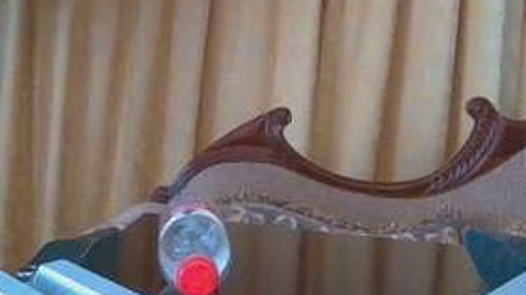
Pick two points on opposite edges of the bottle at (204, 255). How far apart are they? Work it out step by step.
Physical size ≈ 6.1 cm
Edges: (158, 255), (231, 255)
Apparent size = 231 − 158 = 73 px
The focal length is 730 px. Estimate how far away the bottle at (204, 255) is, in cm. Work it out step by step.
Depth = focal length × physical size ÷ apparent size = 730 × 6.1 ÷ 73 = 61.0 cm
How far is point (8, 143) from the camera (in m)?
2.631
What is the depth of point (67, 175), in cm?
263.0
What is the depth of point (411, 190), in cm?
202.4
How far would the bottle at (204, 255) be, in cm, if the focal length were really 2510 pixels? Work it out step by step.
Depth = focal length × physical size ÷ apparent size = 2510 × 6.1 ÷ 73 = 209.7 cm
